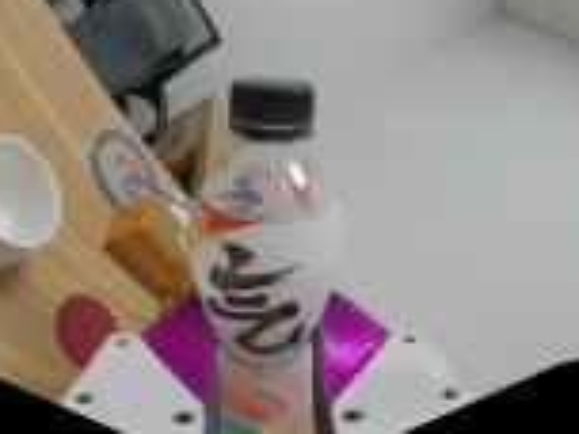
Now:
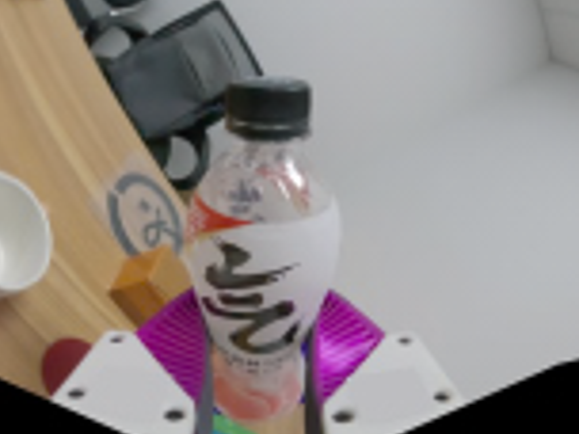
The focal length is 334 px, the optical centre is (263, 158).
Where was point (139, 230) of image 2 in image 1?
[119, 183]
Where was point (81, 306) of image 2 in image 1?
[81, 262]
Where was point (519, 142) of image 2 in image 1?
[470, 88]
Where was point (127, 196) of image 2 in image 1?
[105, 151]
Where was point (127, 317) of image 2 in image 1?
[122, 269]
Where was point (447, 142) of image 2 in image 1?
[397, 88]
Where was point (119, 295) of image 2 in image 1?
[113, 246]
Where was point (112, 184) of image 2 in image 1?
[90, 142]
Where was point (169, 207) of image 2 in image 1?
[143, 160]
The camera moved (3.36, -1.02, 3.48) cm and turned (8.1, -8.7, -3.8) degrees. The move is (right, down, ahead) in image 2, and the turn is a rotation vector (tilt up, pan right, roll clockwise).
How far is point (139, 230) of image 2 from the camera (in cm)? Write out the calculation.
In image 1: (119, 183)
Lens distortion: too large to triangulate
Depth by eye ~ 45.8 cm
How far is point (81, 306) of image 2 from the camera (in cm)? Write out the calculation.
In image 1: (81, 262)
Lens distortion: too large to triangulate
Depth by eye ~ 29.9 cm
